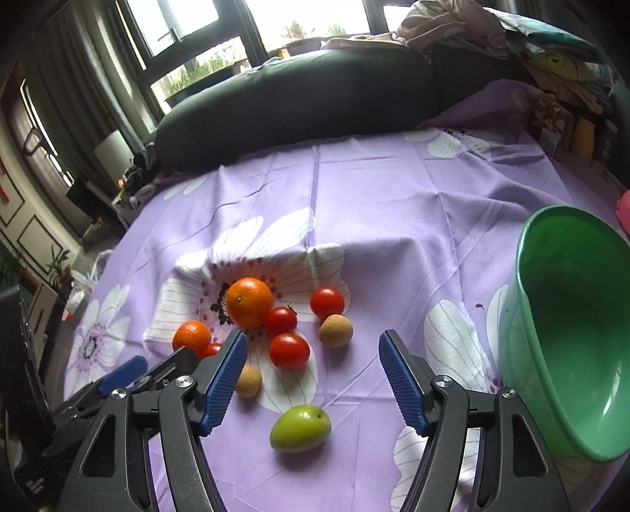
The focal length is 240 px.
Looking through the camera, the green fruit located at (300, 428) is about 13.1 cm away.
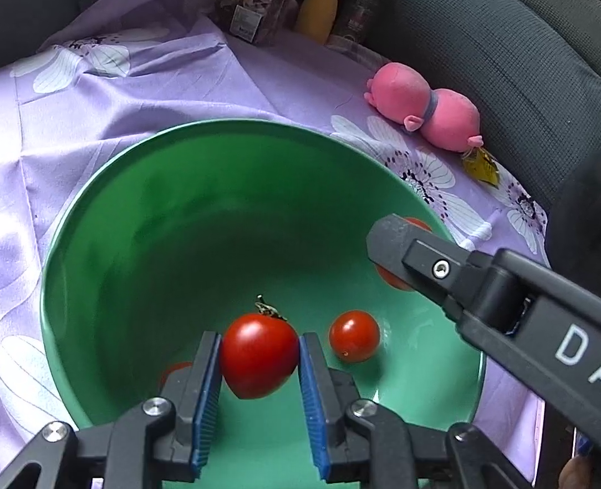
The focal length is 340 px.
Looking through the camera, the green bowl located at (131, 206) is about 16.5 cm away.
